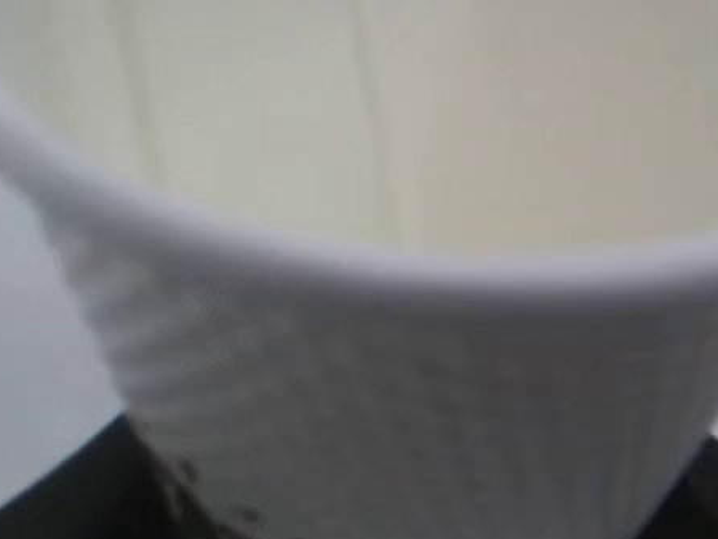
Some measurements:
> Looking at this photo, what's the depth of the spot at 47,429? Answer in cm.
32.8 centimeters
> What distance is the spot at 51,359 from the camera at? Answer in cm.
35.7 centimeters
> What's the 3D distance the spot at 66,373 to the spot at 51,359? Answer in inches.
0.5 inches
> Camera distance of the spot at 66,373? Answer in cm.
35.0 centimeters
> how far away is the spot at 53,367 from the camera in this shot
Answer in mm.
353 millimeters
